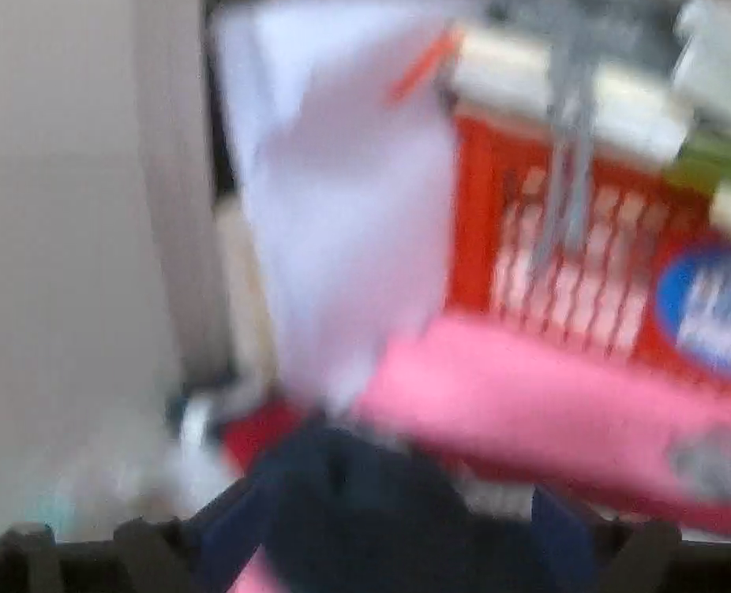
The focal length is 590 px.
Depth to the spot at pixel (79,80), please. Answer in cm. 16.2 cm
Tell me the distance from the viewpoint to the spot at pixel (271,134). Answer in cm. 23.5 cm
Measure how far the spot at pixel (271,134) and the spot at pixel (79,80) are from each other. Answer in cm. 8.9 cm
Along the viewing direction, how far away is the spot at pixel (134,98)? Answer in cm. 18.4 cm
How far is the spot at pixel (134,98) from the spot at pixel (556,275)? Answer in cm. 24.7 cm
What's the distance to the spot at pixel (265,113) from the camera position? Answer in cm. 22.9 cm
